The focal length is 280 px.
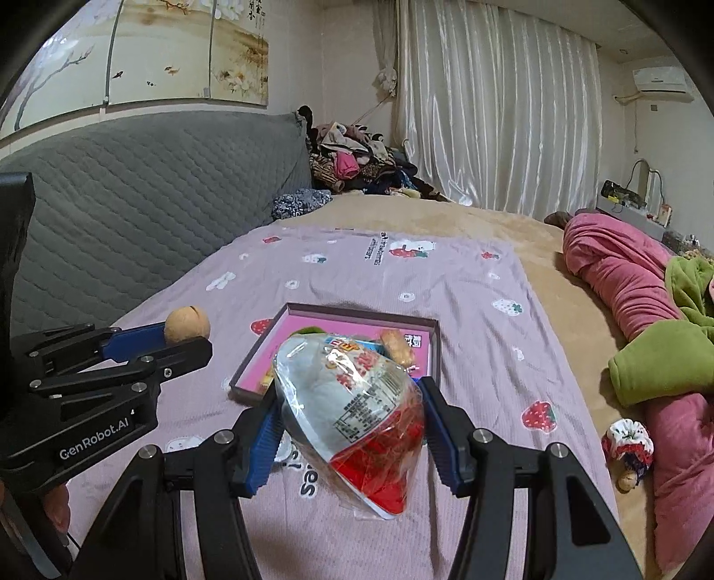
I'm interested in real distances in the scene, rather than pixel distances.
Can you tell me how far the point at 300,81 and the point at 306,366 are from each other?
2.575 m

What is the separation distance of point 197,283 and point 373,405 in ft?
2.430

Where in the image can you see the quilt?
(625,272)

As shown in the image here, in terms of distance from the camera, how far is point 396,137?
2.185 metres

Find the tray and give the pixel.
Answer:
(357, 312)

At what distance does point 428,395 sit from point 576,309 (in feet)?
2.399

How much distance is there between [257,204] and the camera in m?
1.164

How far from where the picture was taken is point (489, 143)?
6.340 feet

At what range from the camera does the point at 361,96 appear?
2.053 metres

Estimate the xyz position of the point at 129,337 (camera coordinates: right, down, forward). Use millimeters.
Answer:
(-138, 16, 125)

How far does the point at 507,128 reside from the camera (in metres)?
1.810

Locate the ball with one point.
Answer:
(188,325)

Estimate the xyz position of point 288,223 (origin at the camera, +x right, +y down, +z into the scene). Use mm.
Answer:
(-296, -394, 1155)

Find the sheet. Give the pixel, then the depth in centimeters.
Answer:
[469, 312], 54.4 centimeters

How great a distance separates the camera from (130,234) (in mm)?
577

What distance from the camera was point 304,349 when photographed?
0.304ft

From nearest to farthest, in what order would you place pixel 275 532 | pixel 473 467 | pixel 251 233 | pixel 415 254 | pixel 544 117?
pixel 473 467 → pixel 275 532 → pixel 415 254 → pixel 251 233 → pixel 544 117

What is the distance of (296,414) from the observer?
8.0cm

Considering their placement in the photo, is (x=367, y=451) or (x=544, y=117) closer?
(x=367, y=451)

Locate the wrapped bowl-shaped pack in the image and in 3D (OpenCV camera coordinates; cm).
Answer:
[353,402], at (0.0, 2.7, 8.0)

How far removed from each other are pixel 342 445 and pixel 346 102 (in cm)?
291.7

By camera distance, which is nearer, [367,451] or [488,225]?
[367,451]
